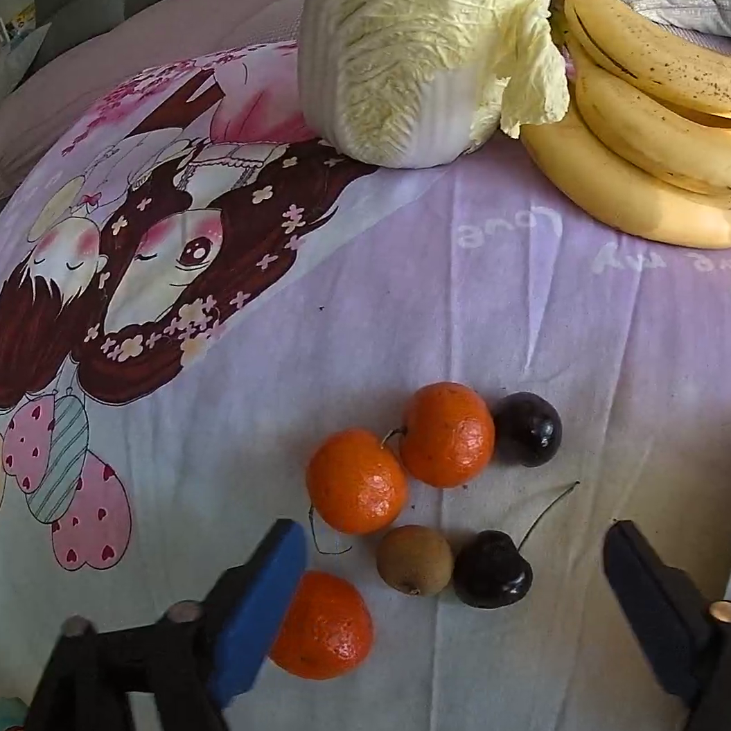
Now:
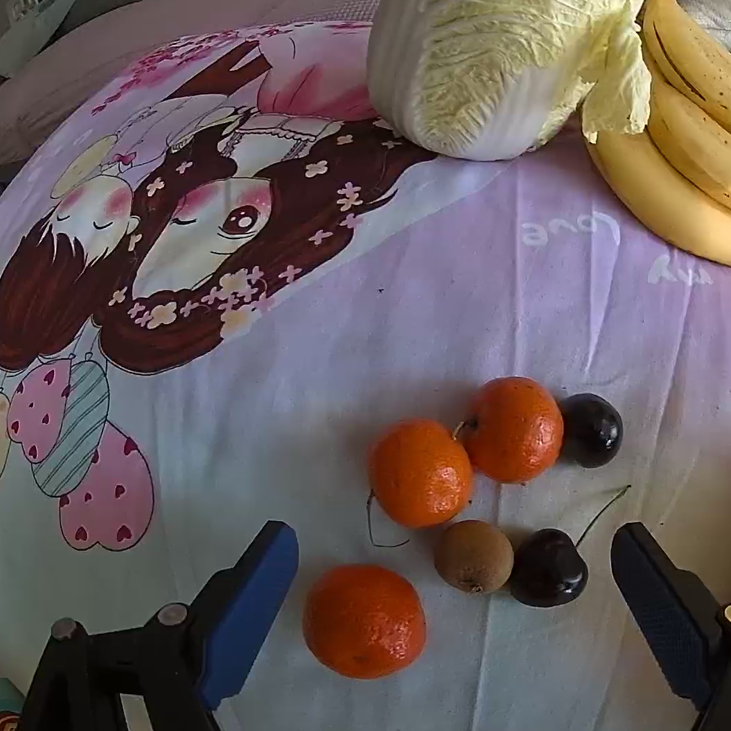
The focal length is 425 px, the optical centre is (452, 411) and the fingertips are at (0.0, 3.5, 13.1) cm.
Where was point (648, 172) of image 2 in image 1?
[584, 159]
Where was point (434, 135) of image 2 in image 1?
[368, 149]
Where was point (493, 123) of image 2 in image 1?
[420, 131]
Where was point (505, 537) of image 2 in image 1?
[444, 540]
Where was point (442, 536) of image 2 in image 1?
[381, 542]
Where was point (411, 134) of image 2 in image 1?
[347, 150]
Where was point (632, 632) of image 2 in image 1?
[592, 630]
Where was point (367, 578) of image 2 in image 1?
[309, 583]
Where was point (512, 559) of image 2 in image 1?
[451, 562]
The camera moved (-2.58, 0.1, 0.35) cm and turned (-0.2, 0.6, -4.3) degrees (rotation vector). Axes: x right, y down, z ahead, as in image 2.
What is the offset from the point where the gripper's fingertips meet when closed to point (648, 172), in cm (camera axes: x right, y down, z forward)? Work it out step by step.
Same point in image 1: (584, 159)
Lens distortion: too large to triangulate
Estimated depth: about 17.1 cm
Right of the camera: about 9.8 cm
Down from the camera: about -11.9 cm
From the fingertips = (right, down, depth) - fingertips = (9.8, -11.9, 17.1) - (0.0, 3.5, 13.1) = (9.8, -15.4, 4.0) cm
Between the fingers? no
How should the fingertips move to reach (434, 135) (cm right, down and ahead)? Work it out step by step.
Same point in image 1: (368, 149)
Lens distortion: too large to triangulate
Estimated depth: about 18.0 cm
Right of the camera: about -0.9 cm
Down from the camera: about -13.8 cm
From the fingertips = (right, down, depth) - fingertips = (-0.9, -13.8, 18.0) - (0.0, 3.5, 13.1) = (-0.9, -17.3, 4.9) cm
Between the fingers? no
